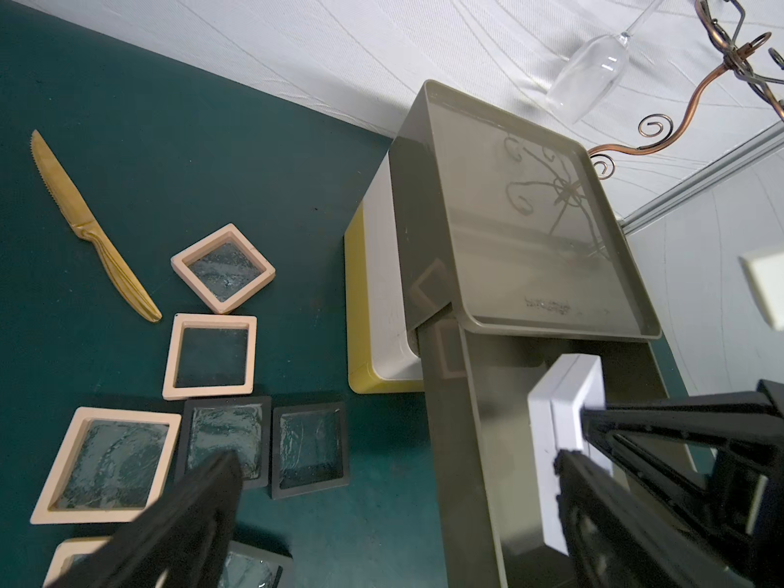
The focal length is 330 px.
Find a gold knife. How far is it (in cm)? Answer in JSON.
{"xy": [61, 188], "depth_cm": 30.9}
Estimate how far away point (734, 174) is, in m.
0.656
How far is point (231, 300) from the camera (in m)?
0.327
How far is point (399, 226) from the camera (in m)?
0.280
